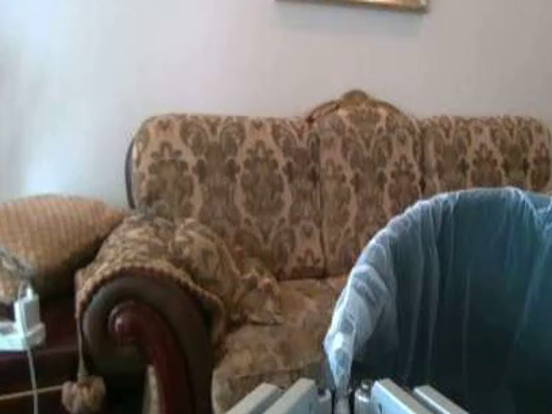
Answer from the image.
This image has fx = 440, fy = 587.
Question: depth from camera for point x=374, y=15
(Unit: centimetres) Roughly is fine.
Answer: 223 cm

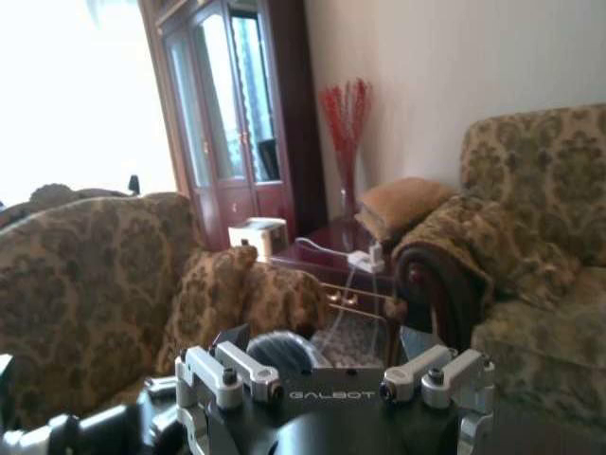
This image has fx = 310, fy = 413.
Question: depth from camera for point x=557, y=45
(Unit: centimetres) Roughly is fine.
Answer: 155 cm

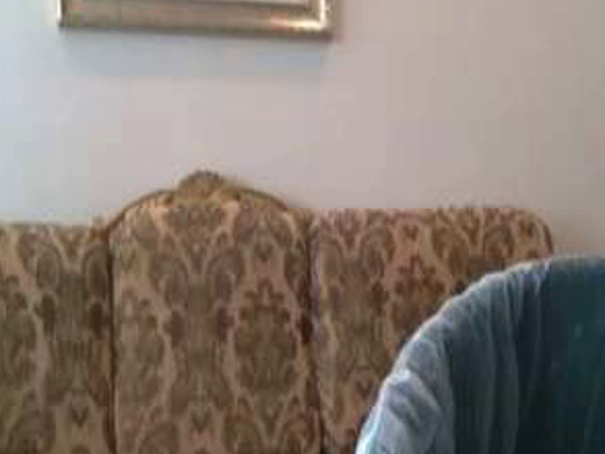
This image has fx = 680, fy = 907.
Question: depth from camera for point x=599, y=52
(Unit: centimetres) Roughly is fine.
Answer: 239 cm

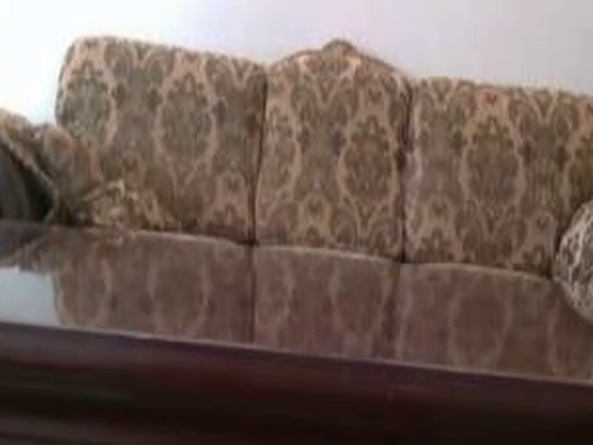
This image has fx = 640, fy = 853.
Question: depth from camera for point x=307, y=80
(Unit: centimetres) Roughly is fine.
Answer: 238 cm

